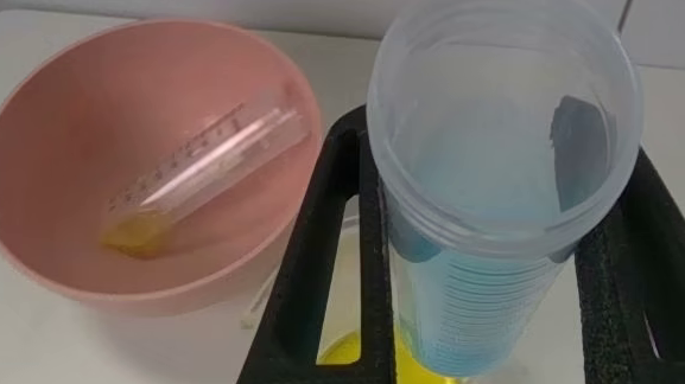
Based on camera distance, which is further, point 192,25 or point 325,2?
point 325,2

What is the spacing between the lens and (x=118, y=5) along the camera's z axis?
18.91 inches

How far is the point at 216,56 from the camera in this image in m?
0.39

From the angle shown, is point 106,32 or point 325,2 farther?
point 325,2

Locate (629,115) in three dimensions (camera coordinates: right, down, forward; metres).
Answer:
(0.036, -0.010, 0.092)

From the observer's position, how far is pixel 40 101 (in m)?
0.37

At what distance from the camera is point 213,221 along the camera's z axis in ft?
1.29

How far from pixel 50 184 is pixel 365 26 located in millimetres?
197

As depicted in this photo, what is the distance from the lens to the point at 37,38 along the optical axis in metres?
0.49

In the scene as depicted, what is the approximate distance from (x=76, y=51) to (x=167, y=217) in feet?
0.29

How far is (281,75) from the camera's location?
37.2cm

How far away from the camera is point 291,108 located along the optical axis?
1.215 ft

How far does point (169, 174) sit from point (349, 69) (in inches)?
5.51

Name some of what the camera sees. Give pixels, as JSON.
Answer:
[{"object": "blue test tube", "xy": [492, 206]}]

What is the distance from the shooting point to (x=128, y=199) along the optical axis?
1.233 ft

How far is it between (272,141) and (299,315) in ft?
0.93

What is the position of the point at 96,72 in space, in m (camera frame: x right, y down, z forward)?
(-0.119, -0.059, 0.384)
